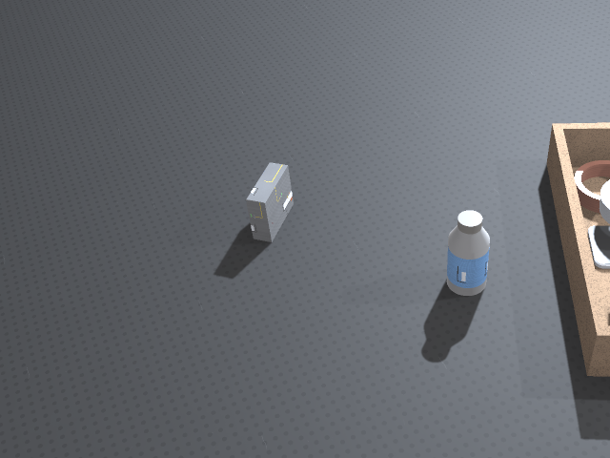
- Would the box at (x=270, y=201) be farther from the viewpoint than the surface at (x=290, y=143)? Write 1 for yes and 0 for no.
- 0
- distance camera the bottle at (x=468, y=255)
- The bottle at (x=468, y=255) sits 37.9 inches from the camera.
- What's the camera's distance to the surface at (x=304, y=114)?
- The z-distance from the camera to the surface at (x=304, y=114) is 53.3 inches.
